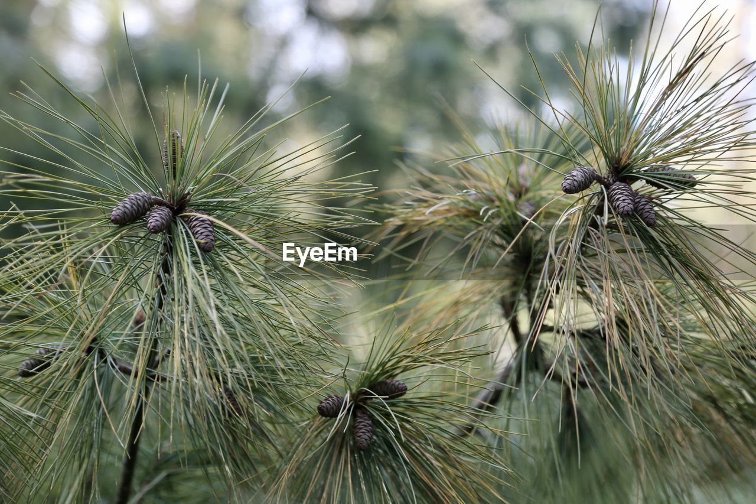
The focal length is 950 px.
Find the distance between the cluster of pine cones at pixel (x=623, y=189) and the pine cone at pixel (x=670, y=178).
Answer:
Just about 22 mm.
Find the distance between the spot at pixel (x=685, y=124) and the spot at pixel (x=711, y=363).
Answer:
Just about 144 mm.
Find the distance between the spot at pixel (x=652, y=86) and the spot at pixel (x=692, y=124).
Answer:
Just about 27 mm.
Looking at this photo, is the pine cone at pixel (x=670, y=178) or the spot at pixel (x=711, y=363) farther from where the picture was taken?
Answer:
That's the spot at pixel (x=711, y=363).
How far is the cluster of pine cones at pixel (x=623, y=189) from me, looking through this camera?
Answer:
The cluster of pine cones at pixel (x=623, y=189) sits about 448 mm away.
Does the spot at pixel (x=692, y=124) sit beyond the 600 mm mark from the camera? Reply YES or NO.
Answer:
NO.
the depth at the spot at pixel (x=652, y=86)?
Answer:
Maybe 469 mm.
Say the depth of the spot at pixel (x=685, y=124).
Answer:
Somewhere near 464 mm.
